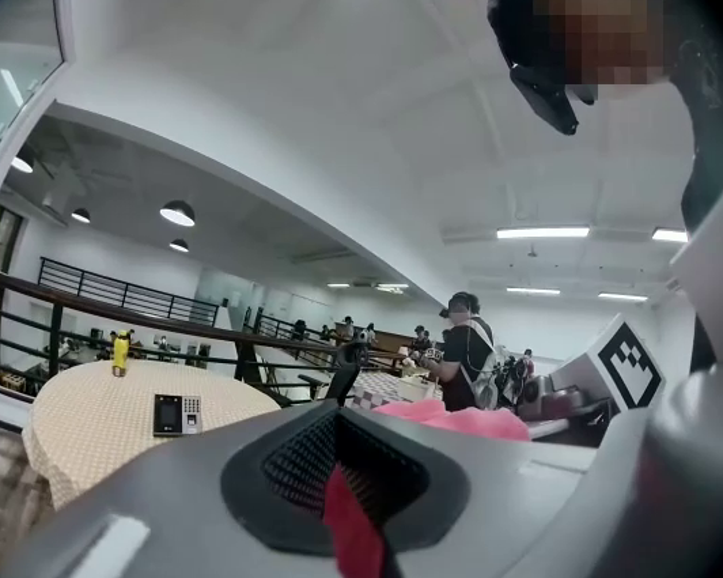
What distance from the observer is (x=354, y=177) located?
2.80m

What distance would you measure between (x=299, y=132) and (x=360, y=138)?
1.19 m

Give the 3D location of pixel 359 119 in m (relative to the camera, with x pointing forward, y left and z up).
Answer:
(2.635, -0.029, 2.576)

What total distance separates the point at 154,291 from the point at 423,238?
8.55m

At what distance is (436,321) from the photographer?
7.47 metres

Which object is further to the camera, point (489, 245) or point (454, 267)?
point (454, 267)

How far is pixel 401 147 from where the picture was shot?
3087 mm

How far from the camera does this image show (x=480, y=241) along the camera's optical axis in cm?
509.6

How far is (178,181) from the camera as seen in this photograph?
3887 mm

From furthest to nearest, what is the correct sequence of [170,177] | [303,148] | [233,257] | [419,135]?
[233,257] → [170,177] → [419,135] → [303,148]

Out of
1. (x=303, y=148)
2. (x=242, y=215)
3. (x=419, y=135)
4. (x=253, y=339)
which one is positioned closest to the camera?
(x=253, y=339)

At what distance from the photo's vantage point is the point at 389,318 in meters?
8.25

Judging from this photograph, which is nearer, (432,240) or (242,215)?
(432,240)

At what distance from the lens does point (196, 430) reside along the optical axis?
50.9 cm

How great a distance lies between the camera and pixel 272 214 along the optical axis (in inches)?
222.82

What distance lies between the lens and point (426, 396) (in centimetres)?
172.8

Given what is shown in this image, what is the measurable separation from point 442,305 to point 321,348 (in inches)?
155.90

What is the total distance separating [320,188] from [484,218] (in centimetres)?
390.7

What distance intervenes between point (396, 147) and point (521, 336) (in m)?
6.80

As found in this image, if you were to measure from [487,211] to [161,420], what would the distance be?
5465 millimetres

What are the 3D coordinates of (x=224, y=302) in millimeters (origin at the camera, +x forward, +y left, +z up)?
(7435, 5698, -514)

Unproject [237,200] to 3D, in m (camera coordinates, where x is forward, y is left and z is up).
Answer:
(5.013, 3.490, 2.606)

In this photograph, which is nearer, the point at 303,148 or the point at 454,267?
the point at 303,148
